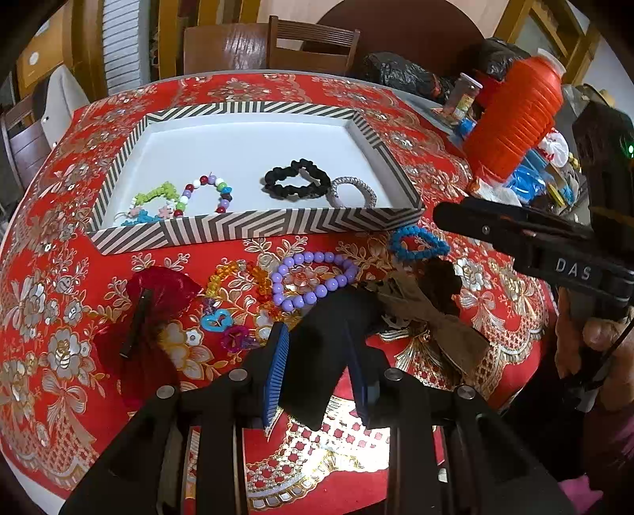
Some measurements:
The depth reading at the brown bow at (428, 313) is 7.0 inches.
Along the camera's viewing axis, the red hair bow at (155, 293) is 6.0 inches out.
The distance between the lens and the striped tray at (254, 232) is 8.0 inches.
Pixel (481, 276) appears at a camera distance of 10.1 inches.
